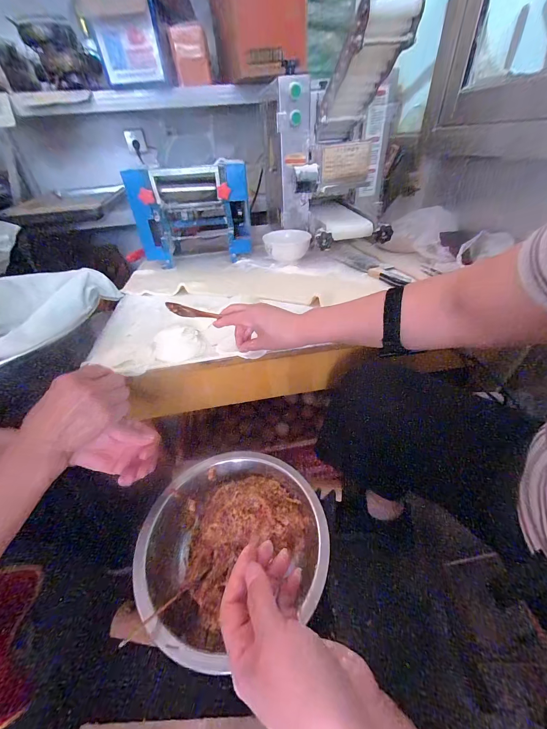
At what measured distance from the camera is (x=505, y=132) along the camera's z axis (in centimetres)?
58.3

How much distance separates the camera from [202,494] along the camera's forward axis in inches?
19.55

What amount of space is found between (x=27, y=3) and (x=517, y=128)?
1476 millimetres

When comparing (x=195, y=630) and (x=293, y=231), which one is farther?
(x=293, y=231)

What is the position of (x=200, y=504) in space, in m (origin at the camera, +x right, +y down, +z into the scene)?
(-0.129, 0.246, 0.492)

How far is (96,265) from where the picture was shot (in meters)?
1.18

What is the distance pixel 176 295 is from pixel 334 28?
0.99 meters

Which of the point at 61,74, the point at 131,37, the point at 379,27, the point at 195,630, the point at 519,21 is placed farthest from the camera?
the point at 61,74

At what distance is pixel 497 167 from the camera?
627 mm

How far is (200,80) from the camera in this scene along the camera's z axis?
97.1 cm

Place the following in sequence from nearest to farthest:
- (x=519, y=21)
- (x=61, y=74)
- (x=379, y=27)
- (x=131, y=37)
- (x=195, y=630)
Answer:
(x=195, y=630), (x=379, y=27), (x=519, y=21), (x=131, y=37), (x=61, y=74)

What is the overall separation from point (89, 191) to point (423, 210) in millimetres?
1427

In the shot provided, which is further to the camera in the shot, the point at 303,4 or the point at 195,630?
the point at 303,4

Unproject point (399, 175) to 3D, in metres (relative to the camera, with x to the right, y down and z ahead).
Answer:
(0.419, -0.630, 0.927)

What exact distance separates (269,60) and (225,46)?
50.0 cm

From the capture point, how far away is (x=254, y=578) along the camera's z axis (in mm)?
222

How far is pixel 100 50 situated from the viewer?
0.83 metres

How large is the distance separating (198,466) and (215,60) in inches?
65.09

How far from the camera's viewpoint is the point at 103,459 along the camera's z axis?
414mm

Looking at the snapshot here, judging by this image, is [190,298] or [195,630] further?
[190,298]

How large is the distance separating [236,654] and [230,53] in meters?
1.74

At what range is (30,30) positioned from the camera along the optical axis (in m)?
0.89

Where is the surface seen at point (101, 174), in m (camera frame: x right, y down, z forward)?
(-0.836, -0.923, 1.356)
